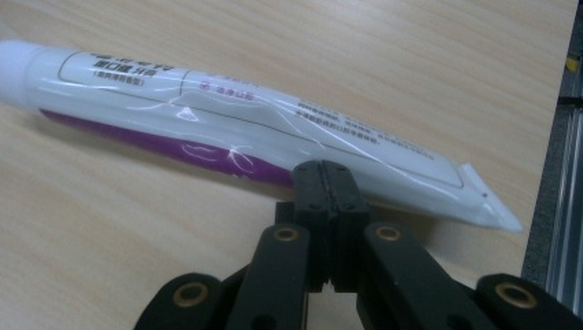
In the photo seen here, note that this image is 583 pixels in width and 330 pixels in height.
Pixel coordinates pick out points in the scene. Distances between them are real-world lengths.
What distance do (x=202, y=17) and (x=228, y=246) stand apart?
0.391 feet

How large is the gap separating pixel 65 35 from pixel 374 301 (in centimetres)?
18.4

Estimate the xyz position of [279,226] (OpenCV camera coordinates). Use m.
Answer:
(-0.003, 0.015, 0.073)

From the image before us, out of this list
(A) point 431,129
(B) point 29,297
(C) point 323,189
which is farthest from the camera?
(A) point 431,129

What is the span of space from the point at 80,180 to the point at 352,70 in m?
0.136

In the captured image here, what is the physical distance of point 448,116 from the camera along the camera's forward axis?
147 mm

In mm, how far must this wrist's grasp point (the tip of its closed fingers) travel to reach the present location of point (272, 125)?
28

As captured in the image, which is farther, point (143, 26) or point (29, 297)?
point (143, 26)

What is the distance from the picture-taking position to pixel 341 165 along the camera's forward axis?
97 mm

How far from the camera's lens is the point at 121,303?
4.52 inches

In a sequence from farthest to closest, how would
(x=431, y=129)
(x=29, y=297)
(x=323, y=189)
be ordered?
(x=431, y=129) > (x=29, y=297) > (x=323, y=189)

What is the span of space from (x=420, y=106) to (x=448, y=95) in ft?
0.057

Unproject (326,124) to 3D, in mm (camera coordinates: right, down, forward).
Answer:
(12, -13, 98)

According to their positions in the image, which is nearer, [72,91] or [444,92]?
[72,91]

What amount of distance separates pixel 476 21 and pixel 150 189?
19.2 cm

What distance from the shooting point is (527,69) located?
0.520 feet

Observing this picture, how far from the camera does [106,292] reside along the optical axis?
11.6 centimetres

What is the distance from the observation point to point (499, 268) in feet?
0.412

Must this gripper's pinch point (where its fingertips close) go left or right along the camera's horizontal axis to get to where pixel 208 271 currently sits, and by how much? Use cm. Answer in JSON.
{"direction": "left", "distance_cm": 4.2}

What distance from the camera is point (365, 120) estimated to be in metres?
0.144

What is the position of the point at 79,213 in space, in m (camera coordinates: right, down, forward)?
(-0.088, 0.021, 0.124)

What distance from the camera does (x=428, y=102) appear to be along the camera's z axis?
5.86 inches

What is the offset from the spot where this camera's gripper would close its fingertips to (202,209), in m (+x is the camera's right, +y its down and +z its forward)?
(-0.046, 0.013, 0.015)

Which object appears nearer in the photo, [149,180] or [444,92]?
[149,180]

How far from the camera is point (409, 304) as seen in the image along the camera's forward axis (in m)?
0.050

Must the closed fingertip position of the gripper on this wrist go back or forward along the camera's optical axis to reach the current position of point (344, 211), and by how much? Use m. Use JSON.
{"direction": "back", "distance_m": 0.038}

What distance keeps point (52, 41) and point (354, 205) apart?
169mm
